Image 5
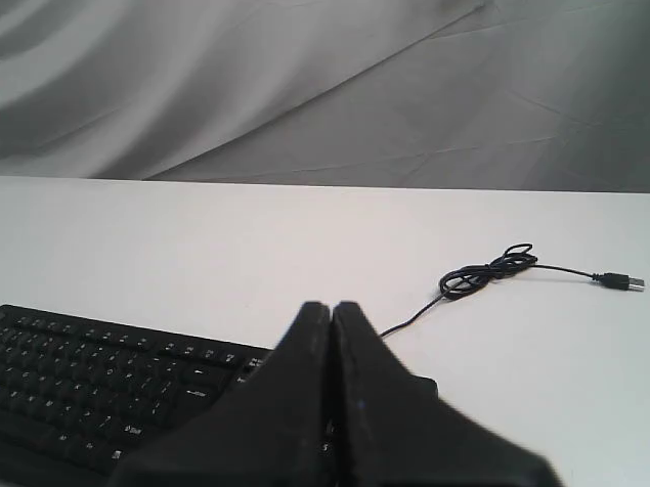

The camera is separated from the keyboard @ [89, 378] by 39.0 centimetres.
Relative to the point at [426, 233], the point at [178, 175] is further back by 69.8 centimetres.
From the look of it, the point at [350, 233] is 59.6 centimetres from the camera.
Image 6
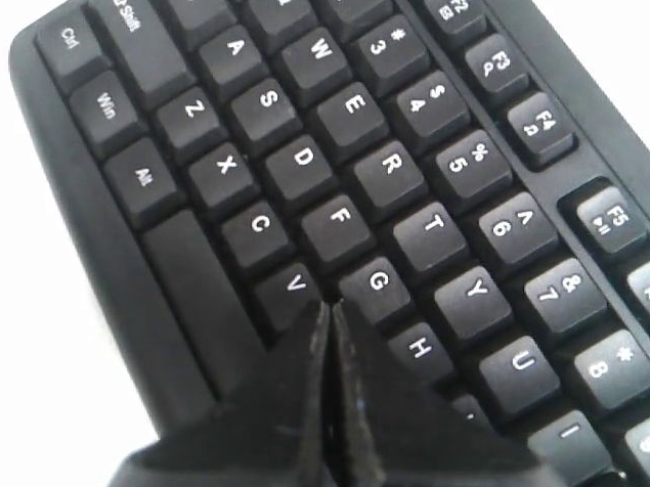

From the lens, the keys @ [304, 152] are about 13.1 centimetres away.
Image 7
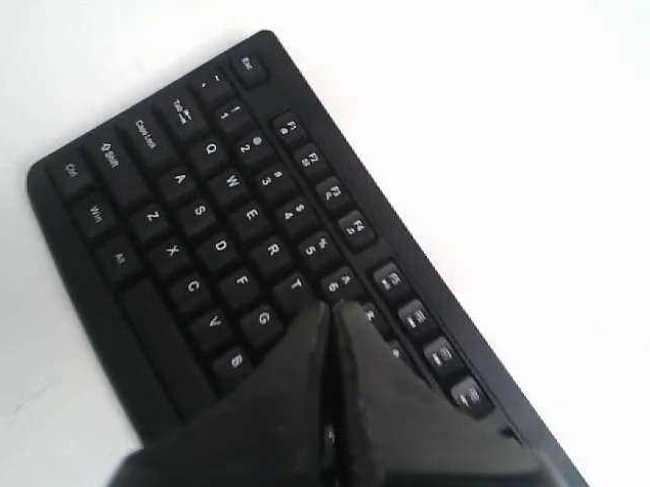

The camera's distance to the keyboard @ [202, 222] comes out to 22.1 centimetres.
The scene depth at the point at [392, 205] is 24.0 centimetres.
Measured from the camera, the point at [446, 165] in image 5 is 108.3 centimetres away.
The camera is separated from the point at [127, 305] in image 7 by 21.9 centimetres.
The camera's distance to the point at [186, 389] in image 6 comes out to 13.1 centimetres.
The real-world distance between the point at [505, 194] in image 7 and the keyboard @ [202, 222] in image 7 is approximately 14.2 centimetres.
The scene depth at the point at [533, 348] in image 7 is 23.0 centimetres.
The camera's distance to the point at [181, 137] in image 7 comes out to 22.8 centimetres.
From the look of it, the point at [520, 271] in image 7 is 23.6 centimetres from the camera.
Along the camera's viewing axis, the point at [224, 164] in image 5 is 122.1 centimetres out.
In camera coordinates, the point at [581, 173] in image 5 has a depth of 99.1 centimetres.
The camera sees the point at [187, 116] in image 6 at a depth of 13.6 centimetres.
